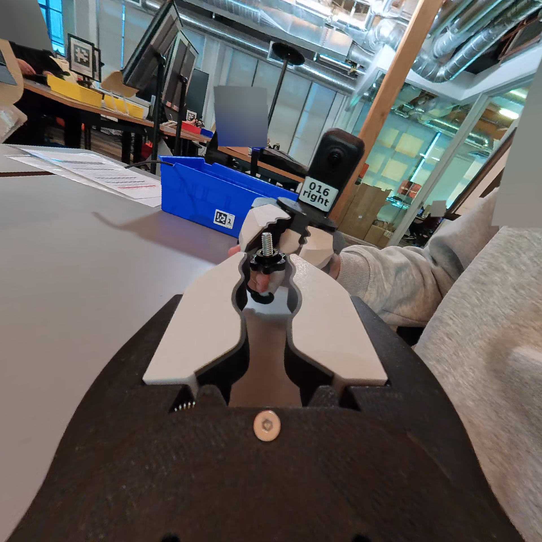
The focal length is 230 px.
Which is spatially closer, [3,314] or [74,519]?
[74,519]

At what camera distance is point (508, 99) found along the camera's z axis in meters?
2.927

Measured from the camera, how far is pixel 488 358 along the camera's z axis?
197 mm

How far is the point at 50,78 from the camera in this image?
1745 mm

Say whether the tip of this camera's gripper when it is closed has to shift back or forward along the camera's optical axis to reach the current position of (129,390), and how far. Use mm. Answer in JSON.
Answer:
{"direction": "back", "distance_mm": 84}

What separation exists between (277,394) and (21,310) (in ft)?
0.734

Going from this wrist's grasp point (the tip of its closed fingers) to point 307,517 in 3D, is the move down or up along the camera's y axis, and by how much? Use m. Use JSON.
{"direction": "down", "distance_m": 0.051}

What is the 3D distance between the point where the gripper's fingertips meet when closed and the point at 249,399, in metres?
0.124

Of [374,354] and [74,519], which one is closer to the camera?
[74,519]

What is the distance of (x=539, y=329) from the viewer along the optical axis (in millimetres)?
185

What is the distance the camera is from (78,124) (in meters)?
2.164

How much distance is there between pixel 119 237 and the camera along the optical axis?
12.94 inches

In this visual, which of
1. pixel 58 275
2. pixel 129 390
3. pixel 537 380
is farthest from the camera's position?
pixel 58 275

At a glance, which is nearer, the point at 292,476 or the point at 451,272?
the point at 292,476

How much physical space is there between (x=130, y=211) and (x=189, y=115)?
18.628ft

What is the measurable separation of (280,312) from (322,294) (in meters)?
0.217

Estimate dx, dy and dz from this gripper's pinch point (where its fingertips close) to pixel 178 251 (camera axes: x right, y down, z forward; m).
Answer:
(-0.141, -0.020, 0.205)

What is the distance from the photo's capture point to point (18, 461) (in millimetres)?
117

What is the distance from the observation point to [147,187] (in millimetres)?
565

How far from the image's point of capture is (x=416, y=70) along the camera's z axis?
3.064 m

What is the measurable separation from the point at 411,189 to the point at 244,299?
5.678m

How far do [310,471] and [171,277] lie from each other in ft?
0.927

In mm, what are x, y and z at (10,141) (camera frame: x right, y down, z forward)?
(-2069, -1032, 1809)

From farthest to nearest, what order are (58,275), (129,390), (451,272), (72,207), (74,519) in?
(72,207), (451,272), (58,275), (129,390), (74,519)

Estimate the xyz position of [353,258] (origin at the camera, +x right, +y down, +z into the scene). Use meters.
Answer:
(0.118, -0.018, 0.327)

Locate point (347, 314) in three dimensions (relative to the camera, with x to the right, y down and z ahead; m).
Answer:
(0.028, 0.016, 0.084)

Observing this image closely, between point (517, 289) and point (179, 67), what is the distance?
1.568 meters
